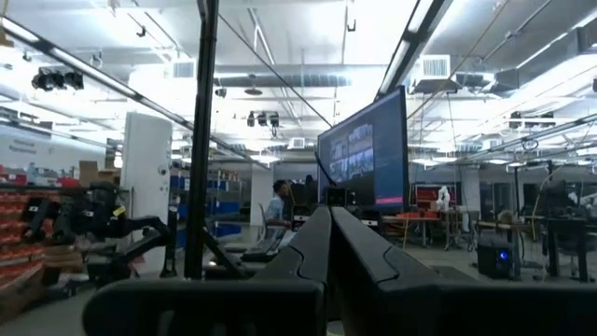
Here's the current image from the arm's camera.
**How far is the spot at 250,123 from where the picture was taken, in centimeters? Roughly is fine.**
Maybe 531 cm.

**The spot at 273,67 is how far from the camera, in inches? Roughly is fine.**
Approximately 173 in.

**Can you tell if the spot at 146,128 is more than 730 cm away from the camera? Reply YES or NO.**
NO.

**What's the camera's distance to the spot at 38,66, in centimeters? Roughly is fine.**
Looks like 407 cm.

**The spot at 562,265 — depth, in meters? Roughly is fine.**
Roughly 4.24 m.

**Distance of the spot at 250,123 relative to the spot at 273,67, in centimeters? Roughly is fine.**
Best guess: 124 cm.

